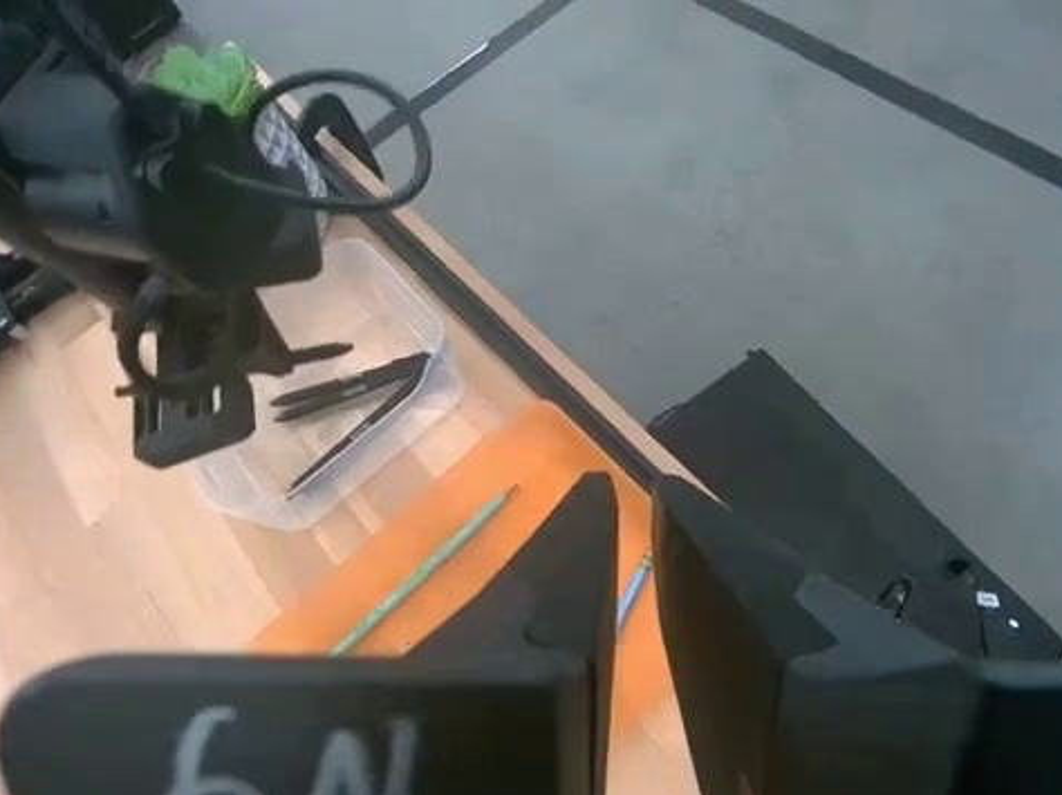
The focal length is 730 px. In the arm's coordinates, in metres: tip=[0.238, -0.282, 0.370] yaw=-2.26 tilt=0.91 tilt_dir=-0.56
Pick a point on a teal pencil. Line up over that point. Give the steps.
Teal pencil: pixel (467, 534)
Going straight down, the gripper lands at: (673, 748)
Error right in the image ≈ -0.130 m
Error up in the image ≈ 0.138 m
Image right, in the arm's axes = (cos(yaw), sin(yaw)) = (cos(-2.26), sin(-2.26)) = (-0.636, -0.772)
Image up, in the arm's axes = (-sin(yaw), cos(yaw)) = (0.772, -0.636)
Move = error right × image right + error up × image up = -0.130 × (-0.636, -0.772) + 0.138 × (0.772, -0.636) = (0.189, 0.013) m
Goal = tip + move = (0.238, -0.282) + (0.189, 0.013) = (0.427, -0.269) m
Length of the move = √(0.189² + 0.013²) = 0.189 m
Lined up before moving (within 0.02 m)? 0.189 ≥ 0.02, so no
